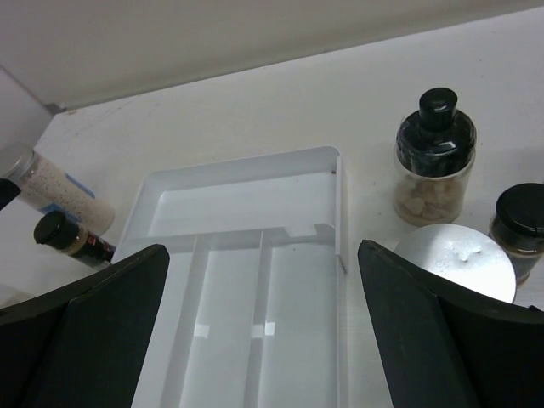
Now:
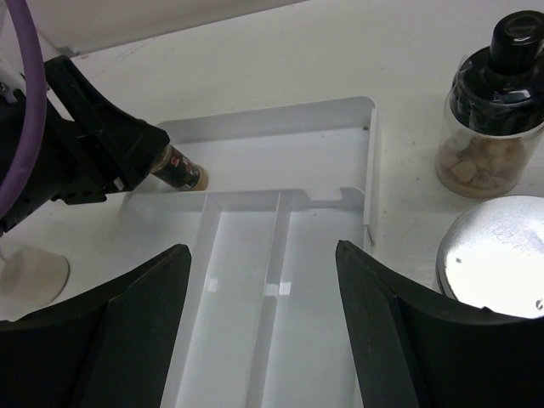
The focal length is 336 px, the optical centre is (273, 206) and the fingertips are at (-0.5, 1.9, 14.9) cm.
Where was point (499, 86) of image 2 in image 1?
[430, 140]
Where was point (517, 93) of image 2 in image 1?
[445, 145]
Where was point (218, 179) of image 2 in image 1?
[206, 222]
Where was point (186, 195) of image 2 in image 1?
[177, 237]
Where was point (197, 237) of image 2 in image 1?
[189, 276]
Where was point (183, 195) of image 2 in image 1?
[174, 238]
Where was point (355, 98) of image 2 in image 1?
[323, 147]
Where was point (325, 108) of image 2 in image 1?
[298, 157]
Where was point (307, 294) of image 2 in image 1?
[291, 321]
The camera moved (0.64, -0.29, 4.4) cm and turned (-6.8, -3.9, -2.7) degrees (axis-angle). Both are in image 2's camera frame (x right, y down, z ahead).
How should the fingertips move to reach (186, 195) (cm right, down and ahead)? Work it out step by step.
Same point in image 1: (177, 237)
Lens distortion: small
Without the rotation = (177, 237) rotated by (6.8, 3.9, 2.7) degrees = (201, 193)
Shift in x = 201 - 186 = 15 px
Pixels from centre = 201 - 273 = -72 px
Depth = (focal length * move right - pixels from centre * move ahead) / shift = (336 * 0.64 - (-72) * 4.4) / 15 = (215.04 - (-316.8)) / 15 = 531.84 / 15 = 35.5 cm
Right of the camera = (x - centre x) * depth / focal length = (186 - 273) * 35.5 / 336 = -9.2 cm
Down from the camera = (y - centre y) * depth / focal length = (195 - 206) * 35.5 / 336 = -1.2 cm
Offset = (right, down, depth) - fingertips = (-9.2, -1.2, 35.5) - (-0.5, 1.9, 14.9) = (-8.7, -3.1, 20.6) cm
Is that point where the fingertips would close? no
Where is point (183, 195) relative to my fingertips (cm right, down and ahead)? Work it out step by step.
Same point in image 1: (174, 238)
Lens distortion: small
Without the rotation = (174, 238) rotated by (6.8, 3.9, 2.7) degrees = (198, 194)
Shift in x = 198 - 183 = 15 px
Pixels from centre = 198 - 273 = -75 px
Depth = (focal length * move right - pixels from centre * move ahead) / shift = (336 * 0.64 - (-75) * 4.4) / 15 = (215.04 - (-330)) / 15 = 545.04 / 15 = 36.3 cm
Right of the camera = (x - centre x) * depth / focal length = (183 - 273) * 36.3 / 336 = -9.7 cm
Down from the camera = (y - centre y) * depth / focal length = (195 - 206) * 36.3 / 336 = -1.2 cm
Offset = (right, down, depth) - fingertips = (-9.7, -1.2, 36.3) - (-0.5, 1.9, 14.9) = (-9.2, -3.1, 21.4) cm
Is that point where the fingertips would close? no
